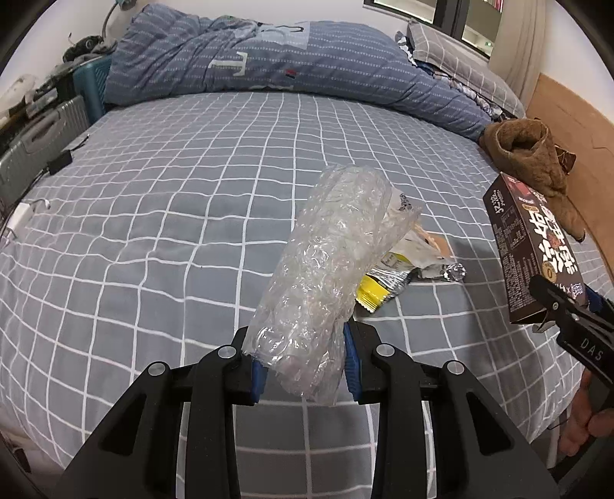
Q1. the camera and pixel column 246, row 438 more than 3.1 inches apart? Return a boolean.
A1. true

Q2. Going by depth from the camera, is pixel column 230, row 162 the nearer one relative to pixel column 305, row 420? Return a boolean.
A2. false

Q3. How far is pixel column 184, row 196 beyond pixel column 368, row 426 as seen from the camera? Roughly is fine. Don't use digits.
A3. five inches

